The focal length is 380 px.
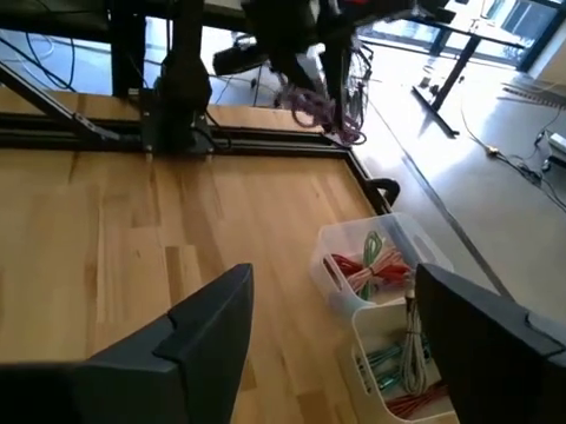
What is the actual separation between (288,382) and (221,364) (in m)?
0.448

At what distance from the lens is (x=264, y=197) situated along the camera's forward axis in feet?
2.343

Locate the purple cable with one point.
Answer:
(318, 107)

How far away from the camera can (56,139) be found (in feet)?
2.164

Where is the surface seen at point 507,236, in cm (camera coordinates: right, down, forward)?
(138.5, 14.9, 227.2)

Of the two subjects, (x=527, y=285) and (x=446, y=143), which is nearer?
(x=527, y=285)

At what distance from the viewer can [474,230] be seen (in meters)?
2.241

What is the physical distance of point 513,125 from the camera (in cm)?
346.9

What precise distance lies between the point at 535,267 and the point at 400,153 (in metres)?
1.121

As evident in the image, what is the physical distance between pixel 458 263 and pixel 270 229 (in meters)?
1.671

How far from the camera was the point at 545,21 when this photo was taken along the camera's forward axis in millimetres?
4172

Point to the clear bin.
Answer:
(370,260)

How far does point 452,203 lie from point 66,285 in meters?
2.338

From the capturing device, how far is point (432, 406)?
492 millimetres

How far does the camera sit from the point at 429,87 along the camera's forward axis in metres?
3.650

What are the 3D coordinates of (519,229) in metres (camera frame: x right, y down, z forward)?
(1.519, 0.110, 2.362)

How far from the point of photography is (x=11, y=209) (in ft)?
1.834

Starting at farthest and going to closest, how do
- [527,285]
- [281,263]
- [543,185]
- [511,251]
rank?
1. [543,185]
2. [511,251]
3. [527,285]
4. [281,263]

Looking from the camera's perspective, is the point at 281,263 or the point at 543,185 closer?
the point at 281,263
